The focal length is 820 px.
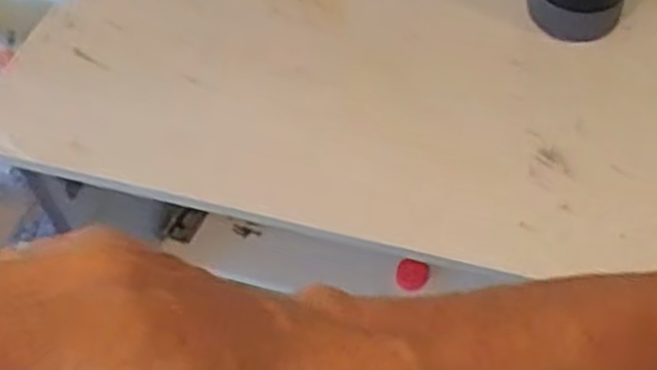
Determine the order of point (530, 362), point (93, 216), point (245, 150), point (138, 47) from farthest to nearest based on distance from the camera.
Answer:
1. point (93, 216)
2. point (138, 47)
3. point (245, 150)
4. point (530, 362)

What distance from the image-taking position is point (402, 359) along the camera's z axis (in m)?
0.320

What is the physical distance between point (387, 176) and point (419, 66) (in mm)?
138

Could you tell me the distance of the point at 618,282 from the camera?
0.382 metres

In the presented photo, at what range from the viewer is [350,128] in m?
0.730

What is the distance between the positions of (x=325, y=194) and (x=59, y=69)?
284 mm

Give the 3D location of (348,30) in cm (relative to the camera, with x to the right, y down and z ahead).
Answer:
(2.0, -15.1, 80.3)

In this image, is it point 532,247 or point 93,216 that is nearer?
point 532,247

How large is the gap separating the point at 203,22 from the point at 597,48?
38.0 cm

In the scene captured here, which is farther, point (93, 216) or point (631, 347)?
point (93, 216)

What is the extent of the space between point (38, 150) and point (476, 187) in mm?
362

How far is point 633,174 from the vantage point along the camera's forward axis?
2.214 feet

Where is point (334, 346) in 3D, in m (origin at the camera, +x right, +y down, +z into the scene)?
(0.003, 0.058, 0.307)

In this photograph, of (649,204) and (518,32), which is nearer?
(649,204)

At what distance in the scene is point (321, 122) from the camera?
736 millimetres

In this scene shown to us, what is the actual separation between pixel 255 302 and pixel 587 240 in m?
0.423

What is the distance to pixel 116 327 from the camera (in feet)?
0.802

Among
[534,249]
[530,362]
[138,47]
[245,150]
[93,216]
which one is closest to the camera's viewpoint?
[530,362]

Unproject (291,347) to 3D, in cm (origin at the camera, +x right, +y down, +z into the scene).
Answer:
(-1.1, 5.5, 29.4)

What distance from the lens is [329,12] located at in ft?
2.677

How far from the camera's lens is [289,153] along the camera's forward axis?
2.345 feet

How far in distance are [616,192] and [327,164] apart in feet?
0.799

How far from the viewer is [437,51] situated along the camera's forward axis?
78.6 cm
